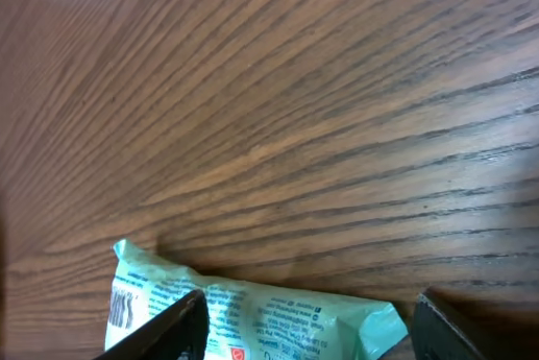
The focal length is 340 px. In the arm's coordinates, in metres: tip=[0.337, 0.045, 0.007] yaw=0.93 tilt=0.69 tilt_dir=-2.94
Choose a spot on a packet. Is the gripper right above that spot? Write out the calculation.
Packet: at (287, 332)
Where the gripper would land: (327, 299)
Gap right in the picture ≈ -0.010 m
Gap up in the picture ≈ -0.010 m
Picture right, in the arm's axes = (cos(yaw), sin(yaw)) = (cos(0.93), sin(0.93)) = (0.598, 0.802)
Picture up, in the arm's axes = (-sin(yaw), cos(yaw)) = (-0.802, 0.598)
Move = gap right × picture right + gap up × picture up = -0.010 × (0.598, 0.802) + (-0.010) × (-0.802, 0.598) = (0.002, -0.014) m
New position = tip + move = (0.337, 0.045) + (0.002, -0.014) = (0.339, 0.031) m
Distance to move = √(0.002² + (-0.014)²) = 0.014 m
Lined up (within 0.02 m)? 0.014 < 0.02, so yes
